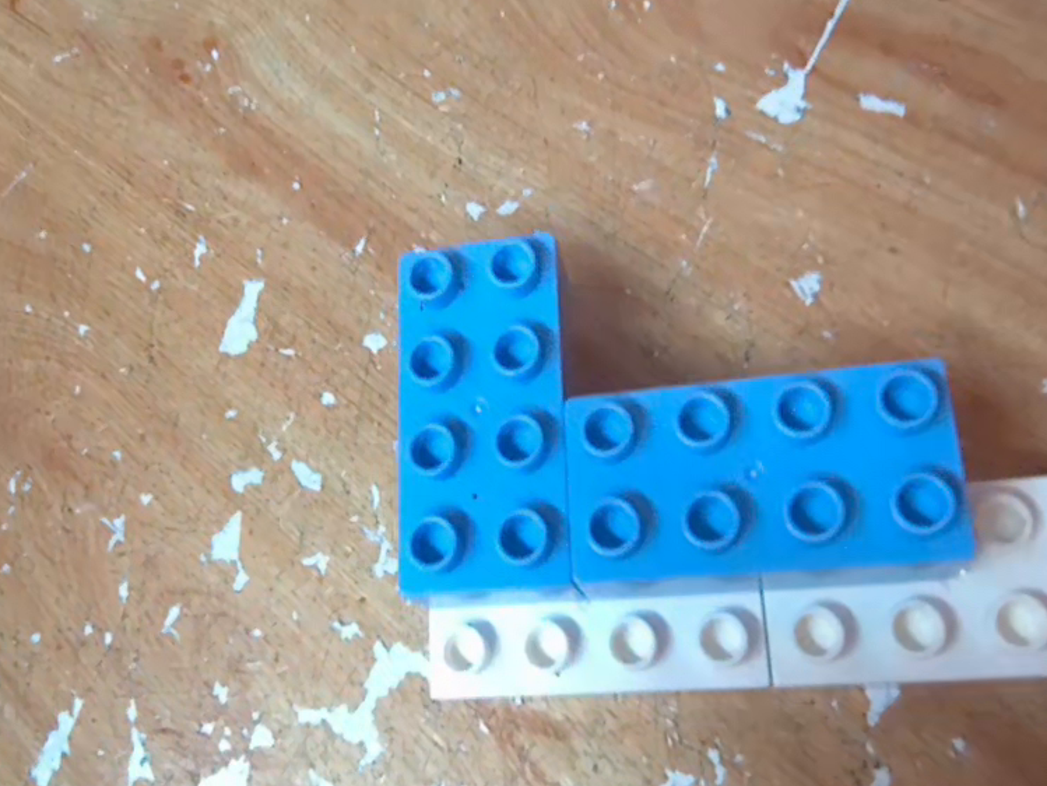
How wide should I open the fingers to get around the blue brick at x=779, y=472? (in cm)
3.1cm
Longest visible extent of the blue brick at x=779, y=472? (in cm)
6.3cm
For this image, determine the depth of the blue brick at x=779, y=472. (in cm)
15.7cm
